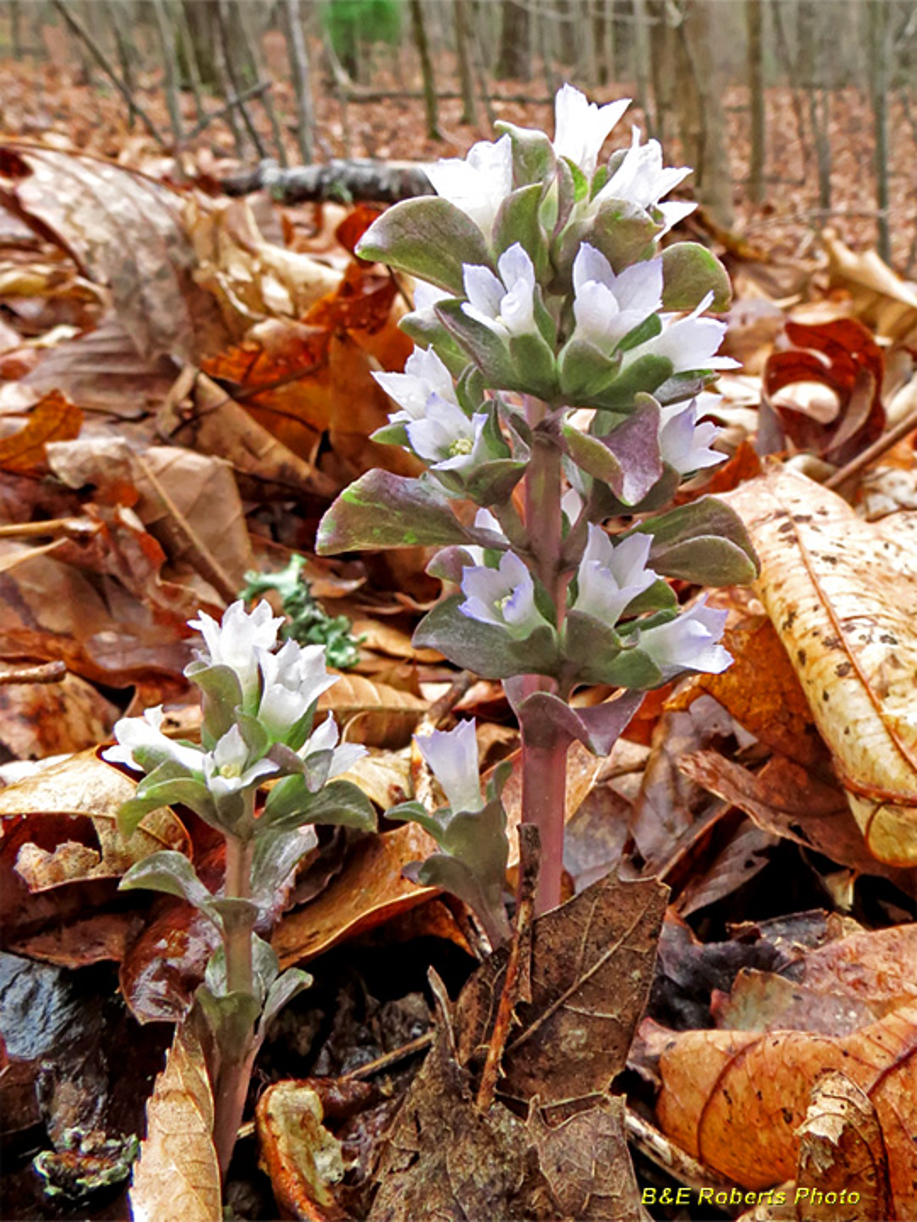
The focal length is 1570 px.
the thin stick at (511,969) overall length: 3.5 centimeters
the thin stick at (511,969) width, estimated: 0.2 centimeters
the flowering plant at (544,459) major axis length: 9.9 centimeters
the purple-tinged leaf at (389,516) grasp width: 0.9 centimeters
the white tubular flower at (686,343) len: 1.1 centimeters
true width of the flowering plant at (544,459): 4.2 centimeters
